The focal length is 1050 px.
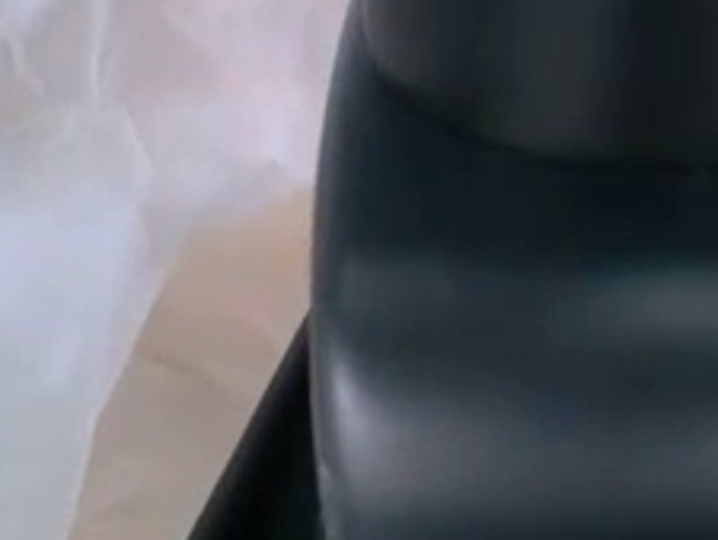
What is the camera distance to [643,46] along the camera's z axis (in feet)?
0.19

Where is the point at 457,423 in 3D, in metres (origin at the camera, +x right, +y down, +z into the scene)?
(0.006, 0.008, 0.056)

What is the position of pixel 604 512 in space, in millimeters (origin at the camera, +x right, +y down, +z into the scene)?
(14, 13, 56)

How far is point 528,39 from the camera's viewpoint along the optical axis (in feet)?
0.20

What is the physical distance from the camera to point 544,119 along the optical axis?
6.1 cm

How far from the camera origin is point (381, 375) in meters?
0.06

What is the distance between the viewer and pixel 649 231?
5.8 centimetres

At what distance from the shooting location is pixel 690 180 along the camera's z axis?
6.0 cm

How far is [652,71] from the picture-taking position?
0.06m

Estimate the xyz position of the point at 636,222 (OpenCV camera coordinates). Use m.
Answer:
(0.016, -0.003, 0.058)

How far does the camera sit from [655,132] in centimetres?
5.9

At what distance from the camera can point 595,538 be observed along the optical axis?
57 mm
